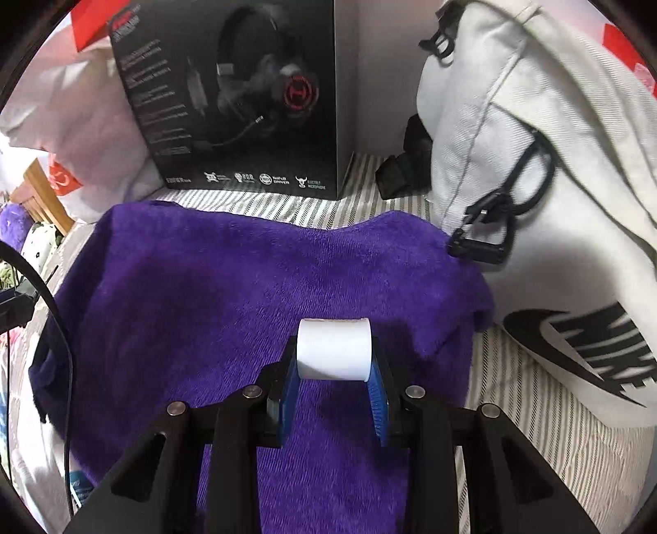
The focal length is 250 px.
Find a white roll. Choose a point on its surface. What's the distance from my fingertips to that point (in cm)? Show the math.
Where the fingertips would meet: pixel (335, 349), depth ≈ 12.9 cm
White roll: pixel (331, 349), depth ≈ 9.9 cm
Ahead = object depth - fingertip depth = 9.9 - 12.9 = -3.0 cm
Right of the fingertips ≈ -0.2 cm
Down from the fingertips ≈ -0.8 cm
Straight-line distance = sqrt(ahead^2 + right^2 + down^2) = sqrt((-3.0)^2 + (-0.2)^2 + (-0.8)^2) = 3.1 cm
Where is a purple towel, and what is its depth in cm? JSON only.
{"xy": [176, 303], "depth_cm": 15.9}
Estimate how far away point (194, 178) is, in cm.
22.1
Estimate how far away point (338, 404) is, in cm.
12.4
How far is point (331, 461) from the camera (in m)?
0.107
